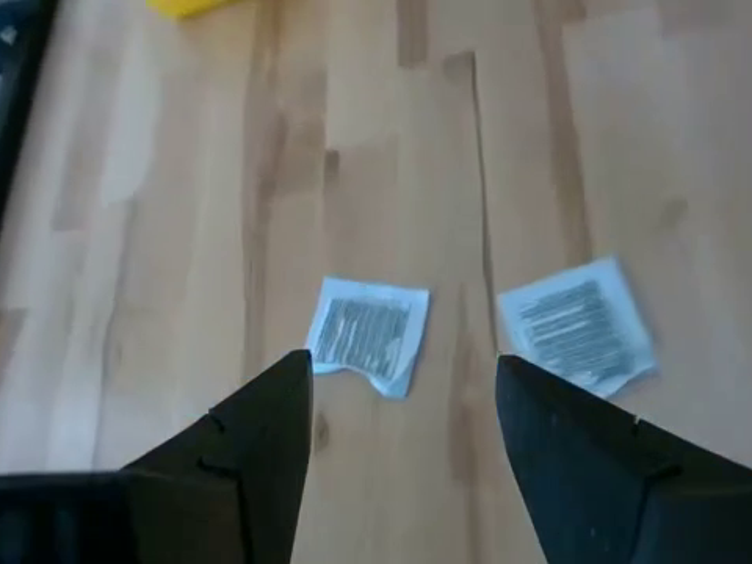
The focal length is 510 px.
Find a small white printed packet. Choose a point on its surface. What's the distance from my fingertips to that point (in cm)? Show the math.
Where the fingertips would meet: pixel (410, 375), depth ~ 11.0 cm
Small white printed packet: pixel (367, 328), depth ~ 24.5 cm
Ahead = object depth - fingertip depth = 24.5 - 11.0 = 13.5 cm
Right of the fingertips ~ -0.8 cm
Down from the fingertips ~ 0.1 cm
Straight-line distance = sqrt(ahead**2 + right**2 + down**2) = sqrt(13.5**2 + (-0.8)**2 + 0.1**2) = 13.5 cm
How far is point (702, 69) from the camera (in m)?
0.223
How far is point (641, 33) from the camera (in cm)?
23.9
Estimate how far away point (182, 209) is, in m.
0.317
